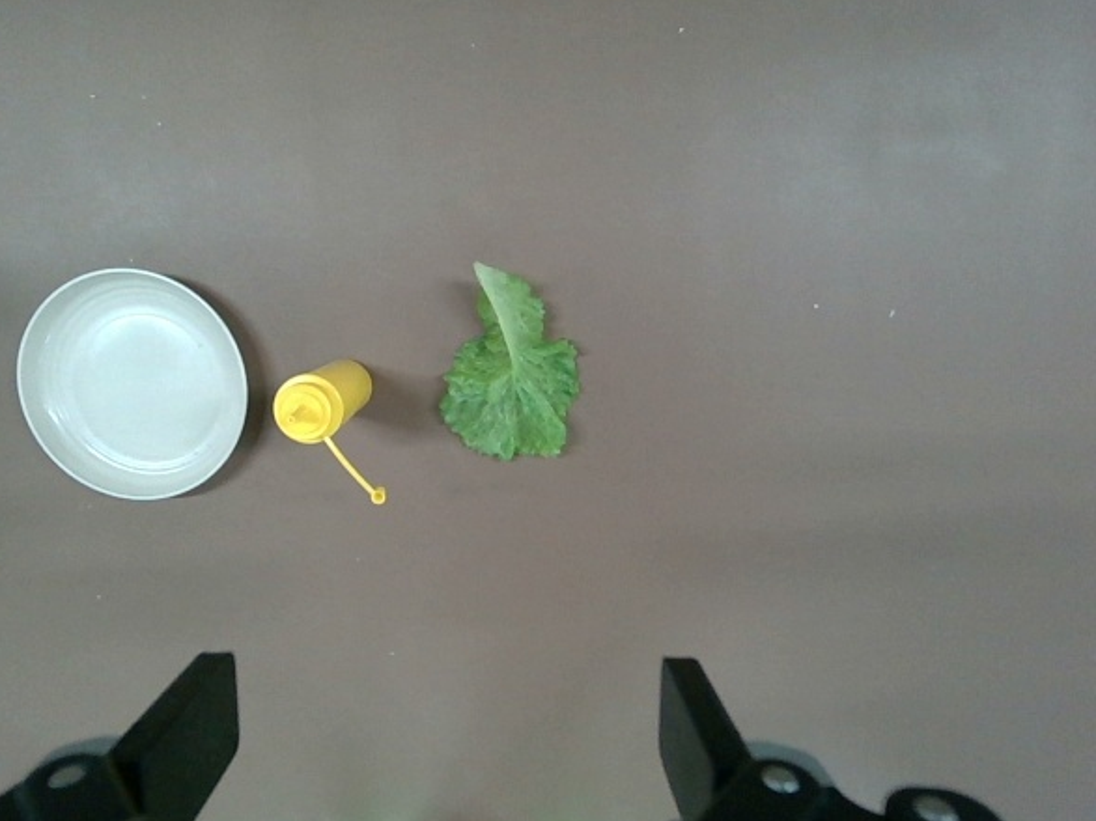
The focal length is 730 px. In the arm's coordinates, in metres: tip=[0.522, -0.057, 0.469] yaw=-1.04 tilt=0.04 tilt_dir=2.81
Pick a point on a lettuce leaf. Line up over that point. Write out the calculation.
Lettuce leaf: pixel (512, 375)
Where the gripper would land: (502, 405)
Gap right in the image ≈ 0.009 m
Gap up in the image ≈ 0.025 m
Image right, in the arm's axes = (cos(yaw), sin(yaw)) = (cos(-1.04), sin(-1.04)) = (0.506, -0.862)
Image up, in the arm's axes = (-sin(yaw), cos(yaw)) = (0.862, 0.506)
Move = gap right · image right + gap up · image up = 0.009 · (0.506, -0.862) + 0.025 · (0.862, 0.506) = (0.026, 0.005) m
New position = tip + move = (0.522, -0.057) + (0.026, 0.005) = (0.548, -0.052) m
Distance to move = √(0.026² + 0.005²) = 0.026 m
Lined up before the move (within 0.02 m)? 0.026 ≥ 0.02, so no
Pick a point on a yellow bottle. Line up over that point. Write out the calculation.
Yellow bottle: pixel (322, 403)
Where the gripper would land: (502, 405)
Gap right in the image ≈ -0.117 m
Gap up in the image ≈ 0.019 m
Image right, in the arm's axes = (cos(yaw), sin(yaw)) = (cos(-1.04), sin(-1.04)) = (0.506, -0.862)
Image up, in the arm's axes = (-sin(yaw), cos(yaw)) = (0.862, 0.506)
Move = gap right · image right + gap up · image up = -0.117 · (0.506, -0.862) + 0.019 · (0.862, 0.506) = (-0.043, 0.110) m
New position = tip + move = (0.522, -0.057) + (-0.043, 0.110) = (0.479, 0.053) m
Distance to move = √((-0.043)² + 0.110²) = 0.118 m
Lined up before the move (within 0.02 m)? 0.118 ≥ 0.02, so no
